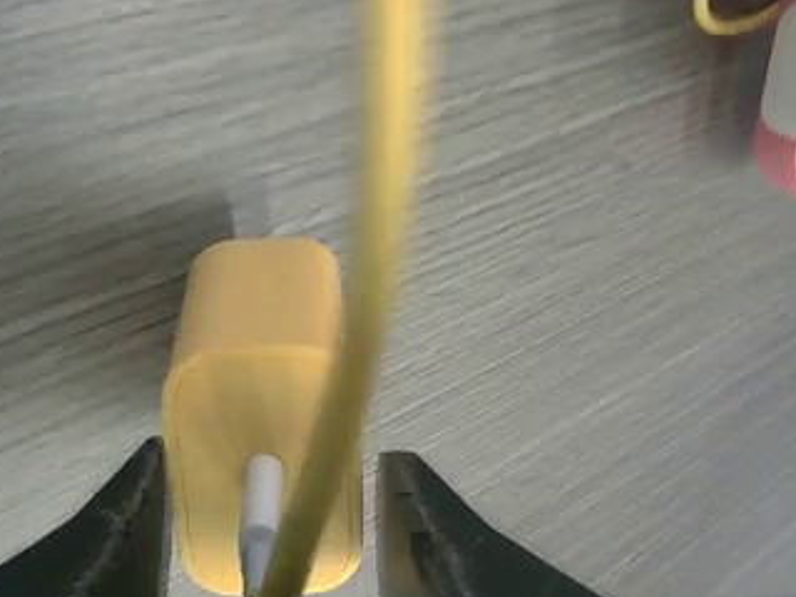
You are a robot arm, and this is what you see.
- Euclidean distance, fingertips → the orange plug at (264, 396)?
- 1.6 cm
